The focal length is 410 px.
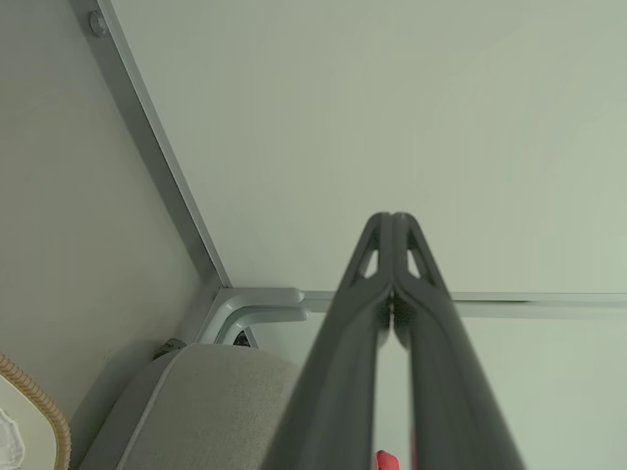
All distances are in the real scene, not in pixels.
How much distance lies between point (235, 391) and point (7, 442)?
280 mm

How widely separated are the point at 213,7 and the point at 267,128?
0.18 metres

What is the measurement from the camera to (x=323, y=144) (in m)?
0.68

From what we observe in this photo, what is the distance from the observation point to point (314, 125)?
66.6 cm

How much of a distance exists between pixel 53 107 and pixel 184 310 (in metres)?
0.44

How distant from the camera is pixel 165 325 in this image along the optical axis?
81.3 cm

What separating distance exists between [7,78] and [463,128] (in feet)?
1.93

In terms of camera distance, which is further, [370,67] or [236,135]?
[236,135]

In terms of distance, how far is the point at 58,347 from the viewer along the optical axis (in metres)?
0.58

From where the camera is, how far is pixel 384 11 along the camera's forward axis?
1.739 feet

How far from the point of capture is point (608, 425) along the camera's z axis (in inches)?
38.79

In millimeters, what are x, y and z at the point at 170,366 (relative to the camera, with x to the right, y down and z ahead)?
(-227, 212, 701)

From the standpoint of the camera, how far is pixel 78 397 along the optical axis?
61.2 centimetres

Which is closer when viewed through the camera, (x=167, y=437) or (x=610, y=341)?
(x=167, y=437)

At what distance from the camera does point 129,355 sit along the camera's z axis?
71.8cm

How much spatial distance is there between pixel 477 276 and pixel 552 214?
19.7cm

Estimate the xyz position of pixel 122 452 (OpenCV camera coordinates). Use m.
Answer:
(-0.264, 0.304, 0.607)

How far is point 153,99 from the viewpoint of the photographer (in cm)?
71.7

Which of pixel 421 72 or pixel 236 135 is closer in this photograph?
pixel 421 72

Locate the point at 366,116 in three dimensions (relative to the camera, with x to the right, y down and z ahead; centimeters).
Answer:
(8.2, -18.4, 63.2)

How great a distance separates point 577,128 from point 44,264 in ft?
2.46
